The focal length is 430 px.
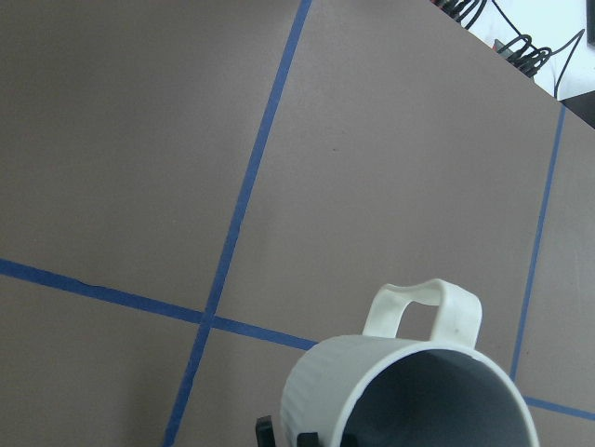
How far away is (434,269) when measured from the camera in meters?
0.48

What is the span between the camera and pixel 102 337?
1.051ft

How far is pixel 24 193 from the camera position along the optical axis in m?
0.30

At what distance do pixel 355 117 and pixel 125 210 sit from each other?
237mm

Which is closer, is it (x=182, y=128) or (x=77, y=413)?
(x=77, y=413)

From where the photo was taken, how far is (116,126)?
1.087 ft

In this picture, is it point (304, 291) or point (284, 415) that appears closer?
point (284, 415)

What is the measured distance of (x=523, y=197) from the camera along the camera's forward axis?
1.810 feet

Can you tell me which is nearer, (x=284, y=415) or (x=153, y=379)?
(x=284, y=415)

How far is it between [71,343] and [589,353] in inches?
25.74

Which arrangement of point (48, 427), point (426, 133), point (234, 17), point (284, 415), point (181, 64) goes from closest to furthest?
point (284, 415) < point (48, 427) < point (181, 64) < point (234, 17) < point (426, 133)

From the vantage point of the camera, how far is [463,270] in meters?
0.50

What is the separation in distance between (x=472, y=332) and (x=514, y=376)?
1.367 feet

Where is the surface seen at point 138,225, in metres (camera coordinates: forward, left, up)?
(0.335, 0.124, 0.000)

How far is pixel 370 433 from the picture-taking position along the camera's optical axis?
23.4 cm

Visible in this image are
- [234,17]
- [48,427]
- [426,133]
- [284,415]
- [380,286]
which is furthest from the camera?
[426,133]

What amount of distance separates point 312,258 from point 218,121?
0.490 feet

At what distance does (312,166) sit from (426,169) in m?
0.14

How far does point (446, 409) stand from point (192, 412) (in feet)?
0.72

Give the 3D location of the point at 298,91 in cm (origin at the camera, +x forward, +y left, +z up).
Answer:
(40.6, -0.1, 12.6)

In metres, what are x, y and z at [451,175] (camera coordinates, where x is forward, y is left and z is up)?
(0.494, -0.175, 0.058)

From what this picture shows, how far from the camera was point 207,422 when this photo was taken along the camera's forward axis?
35.4 centimetres

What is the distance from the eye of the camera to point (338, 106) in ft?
1.40
